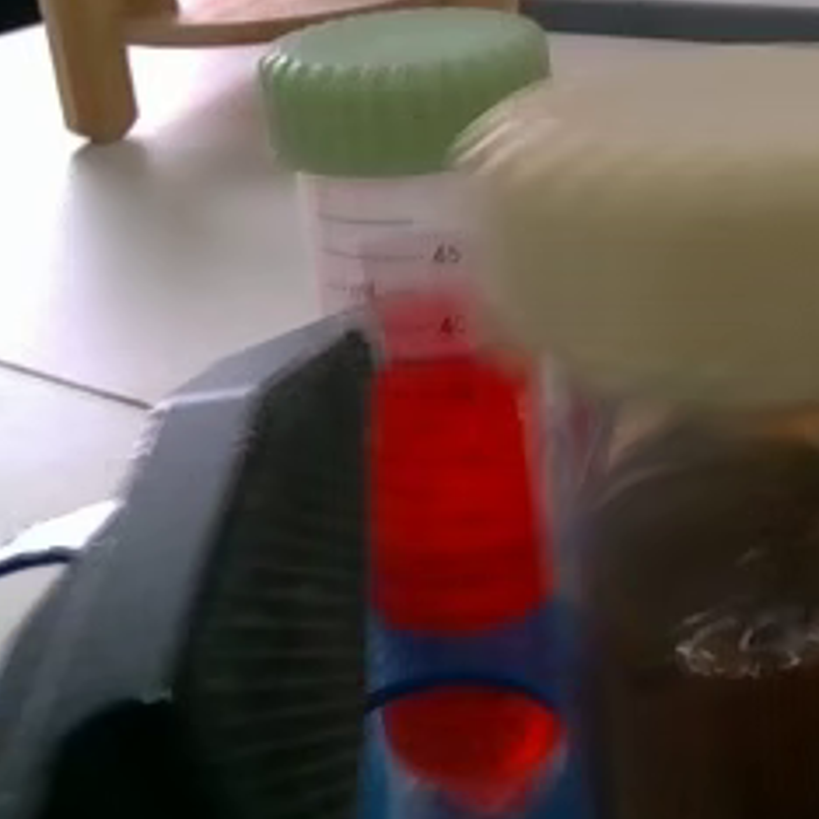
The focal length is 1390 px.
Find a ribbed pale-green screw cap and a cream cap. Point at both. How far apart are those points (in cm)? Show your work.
Ribbed pale-green screw cap: pixel (372, 96), depth ~ 15.9 cm
Cream cap: pixel (740, 225), depth ~ 8.2 cm
Gap across the image ~ 3.4 cm
Depth gap = 15.9 - 8.2 = 7.7 cm
Total distance = sqrt(gap across the image**2 + depth gap**2) = sqrt(3.4**2 + 7.7**2) = 8.4 cm
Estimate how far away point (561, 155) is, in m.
0.088
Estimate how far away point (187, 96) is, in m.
0.634
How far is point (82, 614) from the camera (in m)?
0.068
